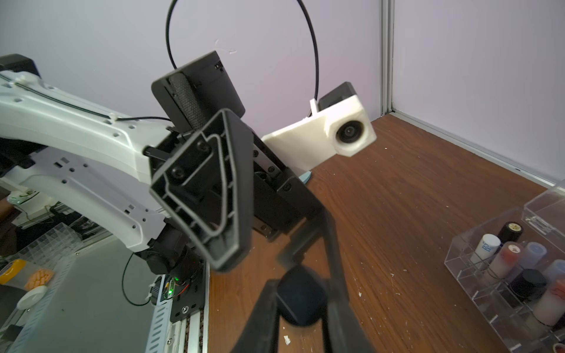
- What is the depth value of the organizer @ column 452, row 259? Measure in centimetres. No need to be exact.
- It's 34 centimetres away.
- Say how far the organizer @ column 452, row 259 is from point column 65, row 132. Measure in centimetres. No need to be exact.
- That's roughly 58 centimetres.
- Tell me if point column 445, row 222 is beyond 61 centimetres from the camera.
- No
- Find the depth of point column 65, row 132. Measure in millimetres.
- I'd estimate 219 millimetres.
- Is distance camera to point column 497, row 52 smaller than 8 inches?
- No
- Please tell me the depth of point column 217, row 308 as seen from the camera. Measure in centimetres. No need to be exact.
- It's 41 centimetres away.
